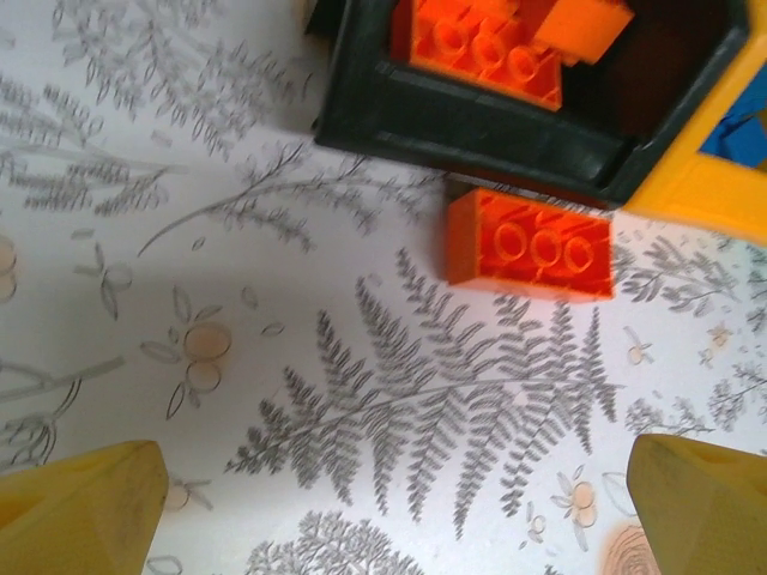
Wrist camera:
Question: Should a rope on the red-orange lego seen at (512,244) be pulled leftwards to centre it in the frame?
Answer: yes

Question: Would telling the robot to swing its gripper rightward in the camera frame send it away from it or toward it, with respect to the red-orange lego seen at (512,244)?
Answer: toward it

